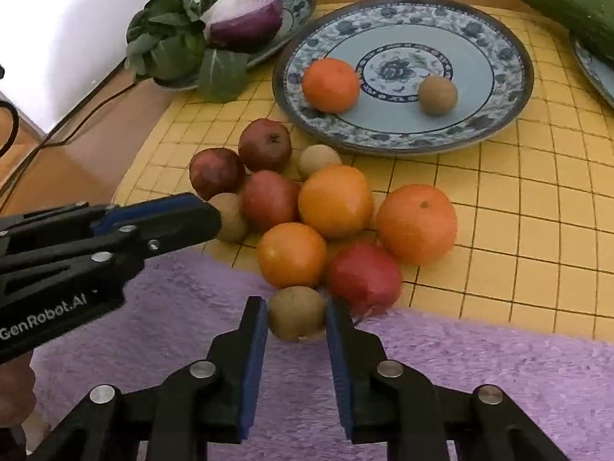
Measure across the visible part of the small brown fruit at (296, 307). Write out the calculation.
True size ≈ 2.1 cm
Edges: (296, 286), (296, 341)
Apparent size = 341 - 286 = 55 px
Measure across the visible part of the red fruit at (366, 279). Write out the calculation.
True size ≈ 3.1 cm
Edges: (337, 253), (393, 304)
Apparent size = √((393 - 337)² + (304 - 253)²) = 76 px
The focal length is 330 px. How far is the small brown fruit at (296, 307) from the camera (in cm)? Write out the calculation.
Depth = focal length · true size / apparent size = 330 · 2.1 / 55 = 12.6 cm
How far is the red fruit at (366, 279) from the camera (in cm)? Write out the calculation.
Depth = focal length · true size / apparent size = 330 · 3.1 / 76 = 13.5 cm
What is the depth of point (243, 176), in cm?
19.0
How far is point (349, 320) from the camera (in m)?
0.102
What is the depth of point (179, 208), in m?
0.146
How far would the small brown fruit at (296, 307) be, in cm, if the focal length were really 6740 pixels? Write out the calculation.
Depth = focal length · true size / apparent size = 6740 · 2.1 / 55 = 257.3 cm
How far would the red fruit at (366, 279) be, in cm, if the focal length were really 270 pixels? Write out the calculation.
Depth = focal length · true size / apparent size = 270 · 3.1 / 76 = 11.0 cm
